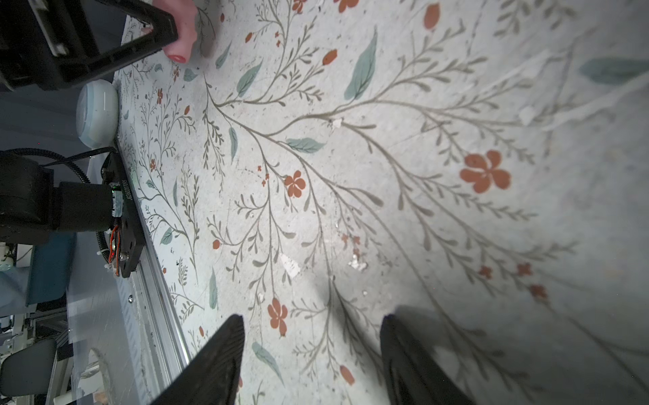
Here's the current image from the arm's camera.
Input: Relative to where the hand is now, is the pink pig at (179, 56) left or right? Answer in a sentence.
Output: From the hand's current position, the pink pig at (179, 56) is to the left.
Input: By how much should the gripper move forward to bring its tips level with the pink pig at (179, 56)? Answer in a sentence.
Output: Moving straight along its axis, the tool tip reaches the level of the pink pig at (179, 56) after 5.9 in.
